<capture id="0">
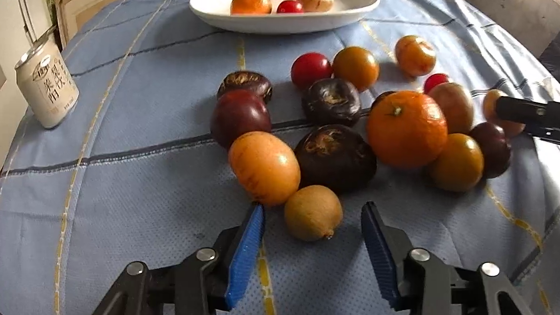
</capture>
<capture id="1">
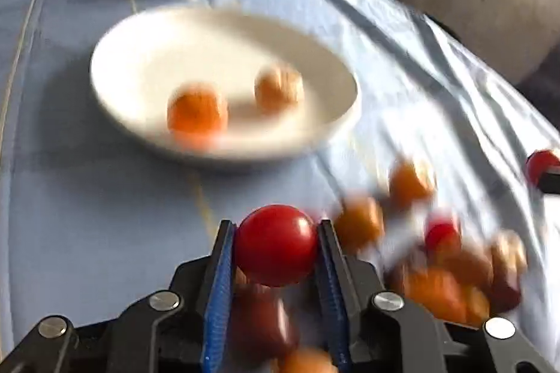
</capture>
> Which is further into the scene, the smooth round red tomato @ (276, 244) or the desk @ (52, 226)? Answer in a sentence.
I think the desk.
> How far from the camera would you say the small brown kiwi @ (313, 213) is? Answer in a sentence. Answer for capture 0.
I'd estimate 0.109 m.
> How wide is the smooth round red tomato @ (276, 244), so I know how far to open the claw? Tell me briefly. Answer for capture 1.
Maybe 0.025 m.
